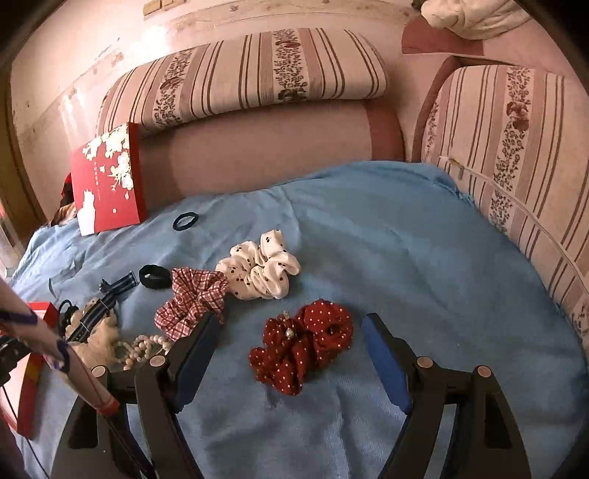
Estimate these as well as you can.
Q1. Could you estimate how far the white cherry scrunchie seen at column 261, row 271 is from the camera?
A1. 23.6 centimetres

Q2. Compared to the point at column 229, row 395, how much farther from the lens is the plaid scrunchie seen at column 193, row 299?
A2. 5.0 centimetres

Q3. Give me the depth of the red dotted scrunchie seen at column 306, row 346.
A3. 16.7 centimetres

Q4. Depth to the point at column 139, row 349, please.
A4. 19.7 centimetres

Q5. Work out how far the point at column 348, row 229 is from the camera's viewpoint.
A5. 31.2 centimetres

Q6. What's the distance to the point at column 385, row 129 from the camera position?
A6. 44.3 centimetres

